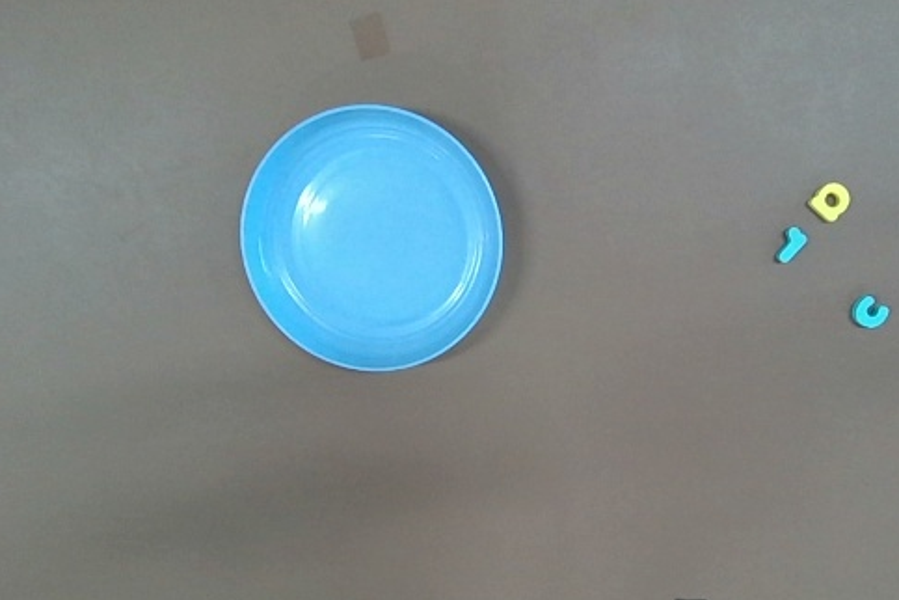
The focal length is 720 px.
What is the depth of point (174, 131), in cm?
54.7
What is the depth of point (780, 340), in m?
0.57
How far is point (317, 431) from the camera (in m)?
0.60
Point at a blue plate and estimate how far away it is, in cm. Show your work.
Position in the image: (369, 222)
Edge pixels: (371, 105), (371, 369)
Size in the image = 369 - 105 = 264 px
Physical size ≈ 19.8 cm
Depth = focal length * physical size / size in the image = 720 * 19.8 / 264 = 54.0 cm
